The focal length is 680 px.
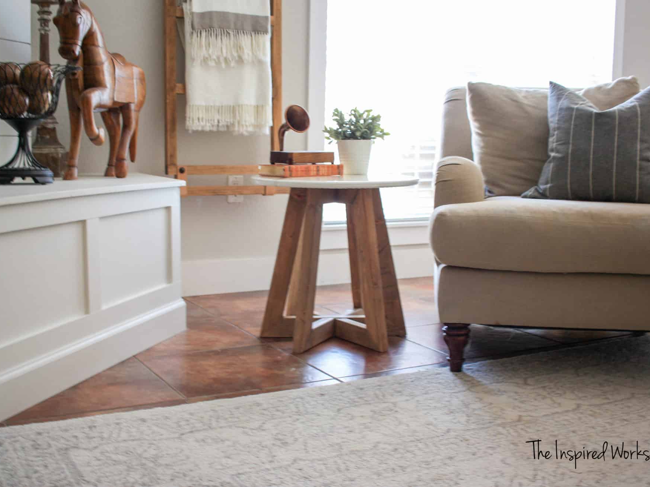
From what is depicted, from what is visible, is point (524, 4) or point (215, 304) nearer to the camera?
point (215, 304)

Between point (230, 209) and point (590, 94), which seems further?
point (230, 209)

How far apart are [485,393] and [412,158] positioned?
200cm

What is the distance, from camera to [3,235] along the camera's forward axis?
1.63 m

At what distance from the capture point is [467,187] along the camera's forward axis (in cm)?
209

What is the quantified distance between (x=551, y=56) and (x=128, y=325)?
113 inches

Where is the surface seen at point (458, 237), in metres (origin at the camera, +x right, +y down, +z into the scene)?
(0.36, -0.02, 1.86)

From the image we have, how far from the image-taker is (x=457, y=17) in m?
3.60

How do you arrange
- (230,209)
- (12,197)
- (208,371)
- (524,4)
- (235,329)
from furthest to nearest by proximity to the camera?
(524,4) > (230,209) > (235,329) > (208,371) > (12,197)

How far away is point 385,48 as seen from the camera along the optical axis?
11.3 feet

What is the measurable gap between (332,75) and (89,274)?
1.79 metres

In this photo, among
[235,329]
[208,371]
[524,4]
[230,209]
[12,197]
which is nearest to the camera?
[12,197]

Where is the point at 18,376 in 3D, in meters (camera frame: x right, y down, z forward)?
(-0.75, 0.32, 1.66)

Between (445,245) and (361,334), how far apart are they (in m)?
0.52

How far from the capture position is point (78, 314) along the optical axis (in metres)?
1.92

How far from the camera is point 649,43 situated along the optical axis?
12.7 ft

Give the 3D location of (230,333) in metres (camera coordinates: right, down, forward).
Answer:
(-0.33, 0.32, 2.39)

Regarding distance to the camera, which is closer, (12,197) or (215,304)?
(12,197)

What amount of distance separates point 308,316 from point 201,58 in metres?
1.21

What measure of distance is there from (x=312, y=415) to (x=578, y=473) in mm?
601

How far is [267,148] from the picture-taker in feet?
10.1

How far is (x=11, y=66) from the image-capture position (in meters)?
1.92

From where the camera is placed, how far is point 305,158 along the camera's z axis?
2297mm
